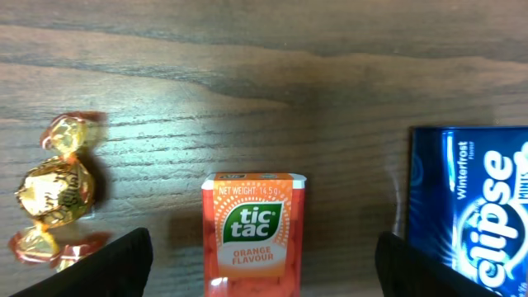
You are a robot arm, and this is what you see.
(1) If the flat blue mint pack at x=474, y=198 drifted to the right in the image, would it gain clearance from the gold foil-wrapped candy at x=53, y=194?
Solution: Yes
(2) To line up the gripper with the flat blue mint pack at x=474, y=198, which way, right or left, should the flat blue mint pack at x=474, y=198 be moved in the camera's view?
Solution: Left
